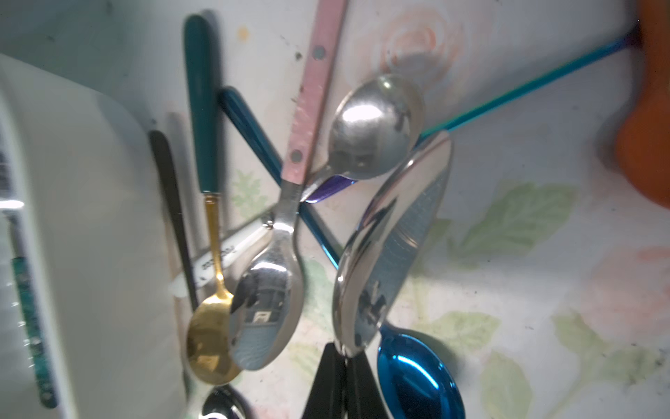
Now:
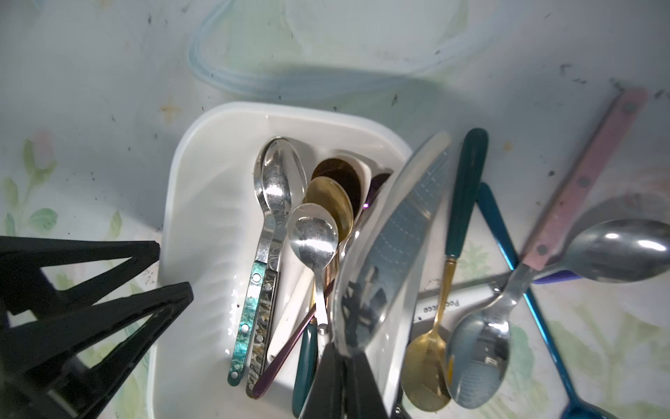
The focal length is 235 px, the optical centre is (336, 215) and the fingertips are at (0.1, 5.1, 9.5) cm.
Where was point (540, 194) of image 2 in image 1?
[292, 87]
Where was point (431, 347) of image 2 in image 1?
[220, 309]
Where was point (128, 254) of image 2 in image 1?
out of view
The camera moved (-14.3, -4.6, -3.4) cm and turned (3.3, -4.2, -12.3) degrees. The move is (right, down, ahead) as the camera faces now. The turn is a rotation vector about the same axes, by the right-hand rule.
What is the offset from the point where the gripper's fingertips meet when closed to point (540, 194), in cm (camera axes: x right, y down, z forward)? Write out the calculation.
In image 1: (292, 87)
Lens distortion: small
With the camera's turn undone = (292, 87) rotated by (-3.3, 4.2, 12.3) degrees = (336, 100)
Shift in x = 336 - 540 = -204 px
Pixels from centre = 336 - 336 = 0 px
Depth = (focal length · move right - pixels from centre · move ahead) / shift = (235 · (-14.3) - 0 · (-3.4)) / (-204) = (-3360.5 - 0) / (-204) = -3360.5 / (-204) = 16.5 cm
Right of the camera ≈ 14.3 cm
Down from the camera ≈ -1.3 cm
From the fingertips = (right, down, depth) - fingertips = (14.3, -1.3, 16.5) - (0.1, 5.1, 9.5) = (14.2, -6.4, 7.0) cm
Between the fingers? no
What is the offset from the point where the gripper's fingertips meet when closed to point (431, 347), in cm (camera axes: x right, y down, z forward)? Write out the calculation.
In image 1: (220, 309)
Lens distortion: small
With the camera's turn undone = (220, 309) rotated by (-3.3, 4.2, 12.3) degrees = (220, 296)
Shift in x = 220 - 431 = -211 px
Pixels from centre = 220 - 336 = -116 px
Depth = (focal length · move right - pixels from centre · move ahead) / shift = (235 · (-14.3) - (-116) · (-3.4)) / (-211) = (-3360.5 - 394.4) / (-211) = -3754.9 / (-211) = 17.8 cm
Right of the camera ≈ 7.1 cm
Down from the camera ≈ 9.3 cm
From the fingertips = (right, down, depth) - fingertips = (7.1, 9.3, 17.8) - (0.1, 5.1, 9.5) = (7.0, 4.2, 8.3) cm
Between the fingers? no
